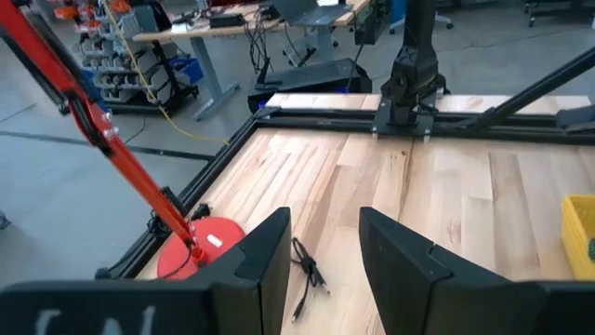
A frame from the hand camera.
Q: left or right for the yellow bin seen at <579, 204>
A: My answer: right.
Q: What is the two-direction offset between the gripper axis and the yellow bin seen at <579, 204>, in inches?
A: Move 13.5 in right and 4.5 in down.
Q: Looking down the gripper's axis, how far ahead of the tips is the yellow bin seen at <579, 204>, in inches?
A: Still 9.6 in.
